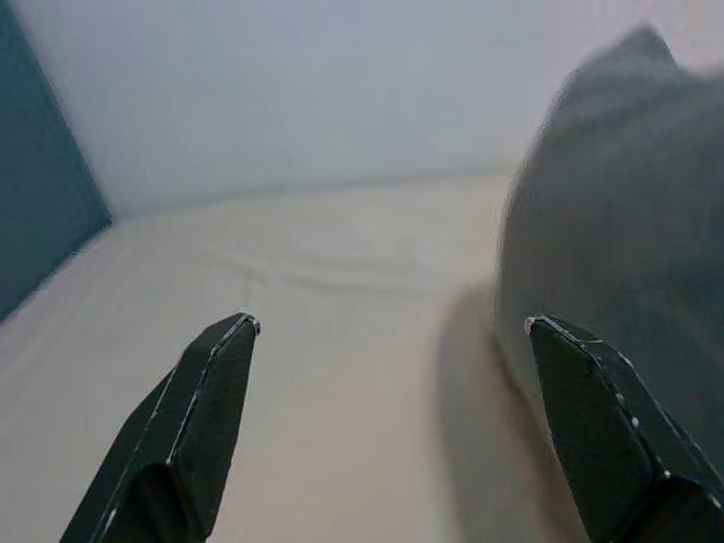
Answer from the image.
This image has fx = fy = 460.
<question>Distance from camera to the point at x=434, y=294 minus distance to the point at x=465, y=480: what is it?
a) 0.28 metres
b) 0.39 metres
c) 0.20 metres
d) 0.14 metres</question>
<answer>c) 0.20 metres</answer>
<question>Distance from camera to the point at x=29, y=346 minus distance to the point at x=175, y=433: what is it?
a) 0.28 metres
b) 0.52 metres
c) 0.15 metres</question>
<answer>b) 0.52 metres</answer>
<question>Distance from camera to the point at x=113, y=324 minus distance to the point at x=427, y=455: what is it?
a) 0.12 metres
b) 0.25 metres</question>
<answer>b) 0.25 metres</answer>
